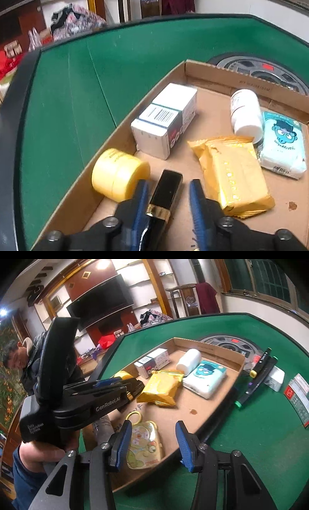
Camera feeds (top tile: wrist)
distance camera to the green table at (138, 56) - 14 inches
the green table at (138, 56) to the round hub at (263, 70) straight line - 10 inches
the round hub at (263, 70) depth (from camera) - 12 inches
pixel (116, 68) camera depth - 13 inches
